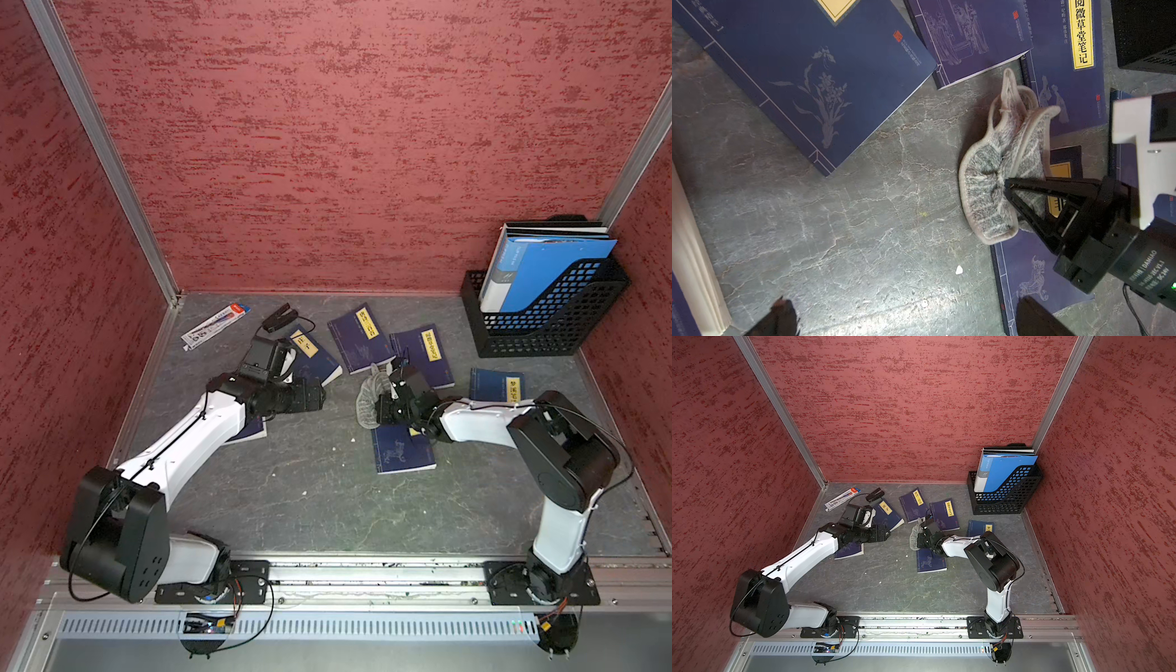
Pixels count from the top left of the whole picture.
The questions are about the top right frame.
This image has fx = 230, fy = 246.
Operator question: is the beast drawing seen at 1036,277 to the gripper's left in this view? no
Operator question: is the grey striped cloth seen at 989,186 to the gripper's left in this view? no
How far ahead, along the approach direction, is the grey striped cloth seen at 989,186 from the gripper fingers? around 15.0 cm
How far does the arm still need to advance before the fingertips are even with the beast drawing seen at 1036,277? around 13.1 cm
